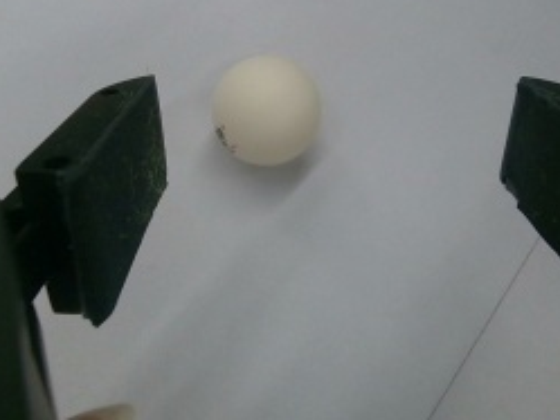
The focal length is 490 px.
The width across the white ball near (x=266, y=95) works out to 3.7 cm.
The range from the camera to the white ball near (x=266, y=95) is 16.3 cm.
